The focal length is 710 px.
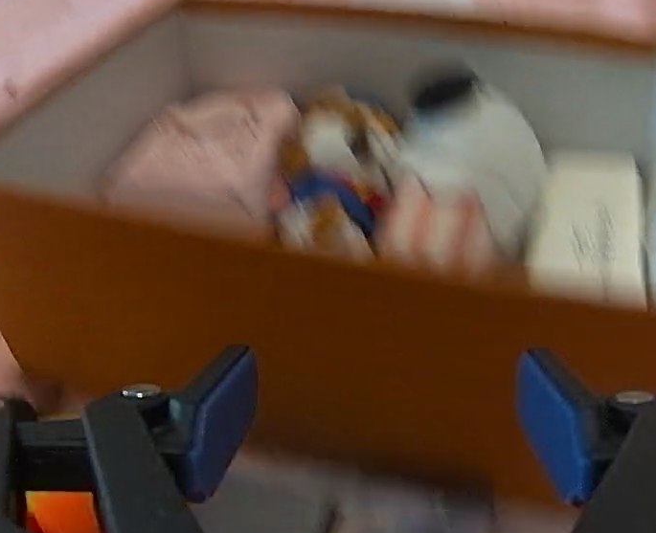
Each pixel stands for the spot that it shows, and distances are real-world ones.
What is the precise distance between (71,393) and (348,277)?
0.206 metres

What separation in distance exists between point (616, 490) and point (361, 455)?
19.9 centimetres

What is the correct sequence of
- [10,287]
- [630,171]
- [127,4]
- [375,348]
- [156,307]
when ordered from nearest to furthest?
[375,348] → [156,307] → [10,287] → [630,171] → [127,4]

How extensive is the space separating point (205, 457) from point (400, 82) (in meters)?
0.333

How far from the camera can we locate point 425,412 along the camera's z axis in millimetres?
234

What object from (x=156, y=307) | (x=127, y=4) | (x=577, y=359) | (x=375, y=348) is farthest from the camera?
(x=127, y=4)

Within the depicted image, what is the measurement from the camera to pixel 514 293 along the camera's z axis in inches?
7.51

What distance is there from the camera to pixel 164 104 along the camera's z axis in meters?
0.431

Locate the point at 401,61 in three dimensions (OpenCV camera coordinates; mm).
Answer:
(40, -114, 388)

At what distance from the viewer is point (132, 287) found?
0.248 metres

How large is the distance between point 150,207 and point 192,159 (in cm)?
4.0

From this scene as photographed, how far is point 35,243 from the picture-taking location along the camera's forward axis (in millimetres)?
255

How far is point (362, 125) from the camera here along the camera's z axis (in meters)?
0.381

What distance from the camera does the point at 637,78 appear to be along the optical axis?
0.346 meters

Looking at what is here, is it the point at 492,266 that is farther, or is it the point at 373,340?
the point at 492,266

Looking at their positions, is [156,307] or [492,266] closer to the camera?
[156,307]

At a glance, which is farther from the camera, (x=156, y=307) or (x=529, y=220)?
(x=529, y=220)

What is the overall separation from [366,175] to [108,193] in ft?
0.465

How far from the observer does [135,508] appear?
0.228 feet

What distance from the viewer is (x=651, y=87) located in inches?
13.62

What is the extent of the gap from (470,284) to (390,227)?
15.1 centimetres

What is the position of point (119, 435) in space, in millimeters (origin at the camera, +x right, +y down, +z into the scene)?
(-27, 22, 87)

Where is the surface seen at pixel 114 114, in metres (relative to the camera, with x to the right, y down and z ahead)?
(-0.122, -0.084, 0.388)
